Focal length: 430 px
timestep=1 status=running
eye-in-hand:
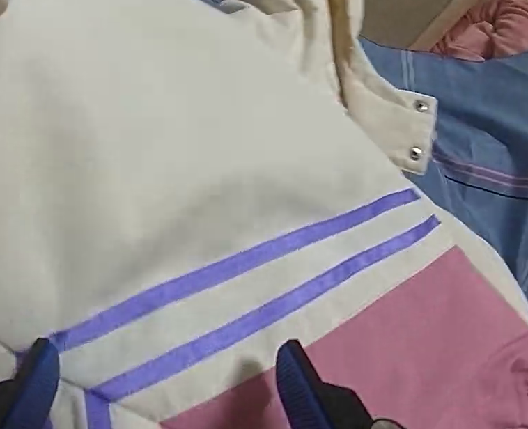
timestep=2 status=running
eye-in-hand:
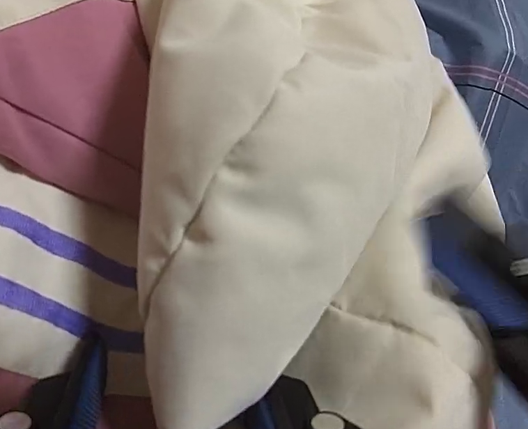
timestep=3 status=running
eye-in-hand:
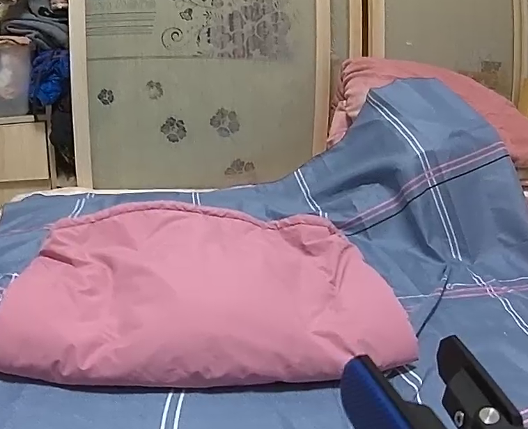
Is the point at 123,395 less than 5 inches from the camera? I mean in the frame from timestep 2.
Yes
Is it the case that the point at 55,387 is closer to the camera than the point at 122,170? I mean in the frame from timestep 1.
Yes
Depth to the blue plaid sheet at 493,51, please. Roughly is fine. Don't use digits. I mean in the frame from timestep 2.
Twenty-five inches
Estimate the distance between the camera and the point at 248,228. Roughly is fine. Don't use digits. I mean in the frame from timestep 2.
Three inches
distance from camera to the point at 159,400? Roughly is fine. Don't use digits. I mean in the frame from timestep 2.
Three inches
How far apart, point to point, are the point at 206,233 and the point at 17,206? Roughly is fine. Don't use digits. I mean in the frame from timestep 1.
Two inches
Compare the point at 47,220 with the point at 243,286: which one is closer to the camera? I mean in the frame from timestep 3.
The point at 243,286
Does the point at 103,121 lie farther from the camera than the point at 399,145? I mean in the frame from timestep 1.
No
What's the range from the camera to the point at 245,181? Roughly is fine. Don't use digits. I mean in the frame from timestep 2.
Three inches
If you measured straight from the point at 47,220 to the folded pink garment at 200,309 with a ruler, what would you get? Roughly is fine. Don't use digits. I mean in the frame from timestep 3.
Twenty-four inches
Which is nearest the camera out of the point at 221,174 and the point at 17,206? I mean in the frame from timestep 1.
The point at 17,206
